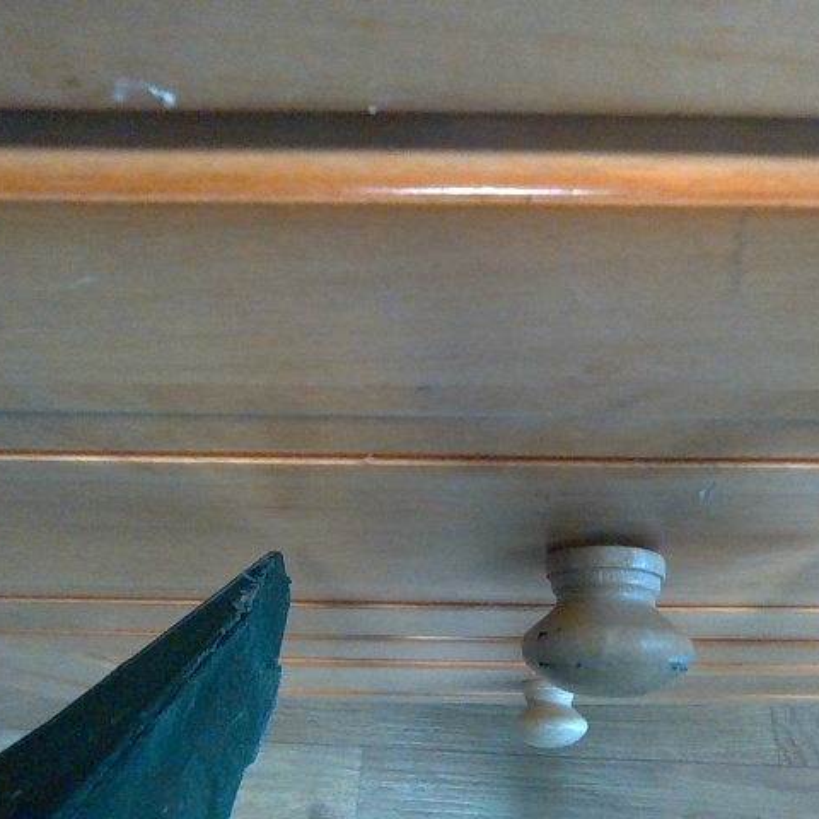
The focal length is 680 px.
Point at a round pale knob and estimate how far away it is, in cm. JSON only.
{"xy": [548, 724], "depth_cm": 22.2}
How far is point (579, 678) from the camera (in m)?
0.097
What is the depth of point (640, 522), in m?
0.095
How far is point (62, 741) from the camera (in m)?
0.063
